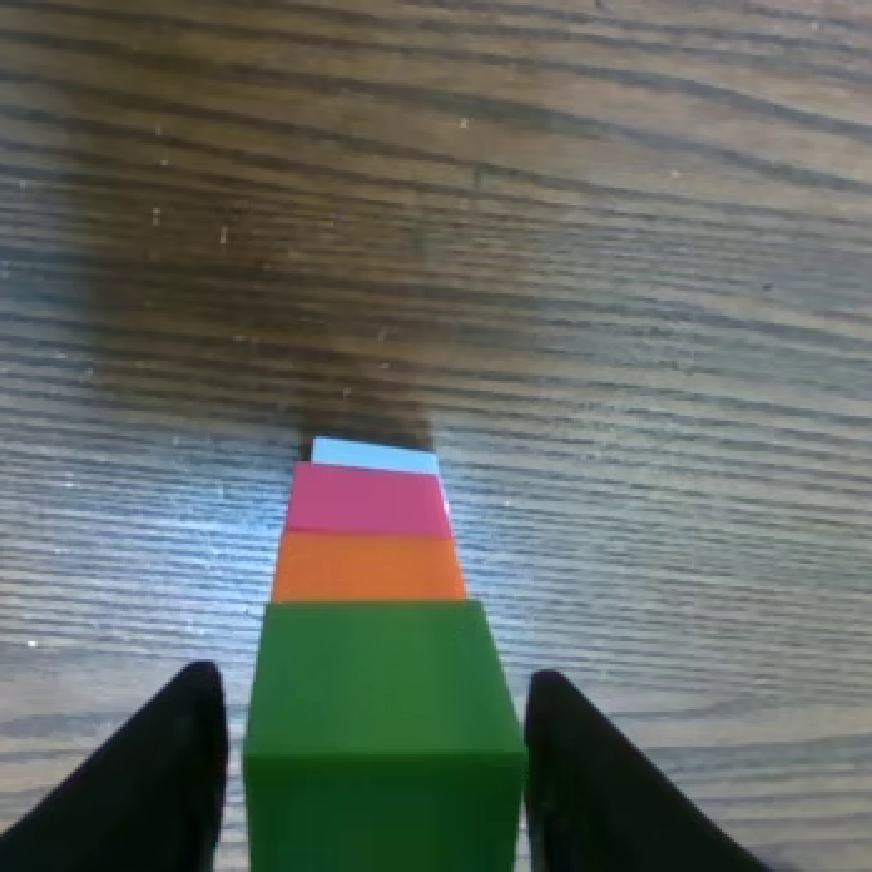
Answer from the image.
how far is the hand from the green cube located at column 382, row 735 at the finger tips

0.021 metres

